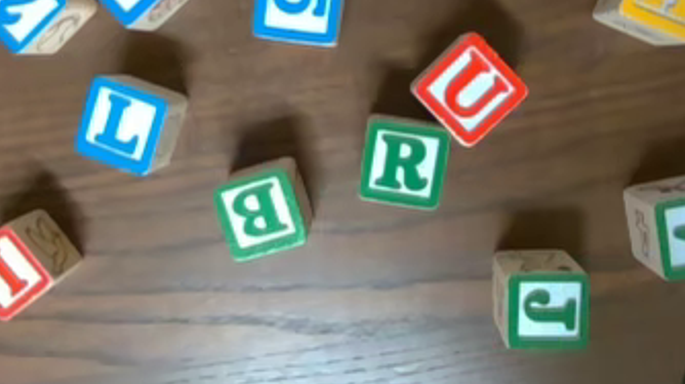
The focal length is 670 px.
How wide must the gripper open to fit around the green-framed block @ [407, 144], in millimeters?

30 mm.

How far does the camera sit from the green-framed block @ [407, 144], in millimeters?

242 mm.

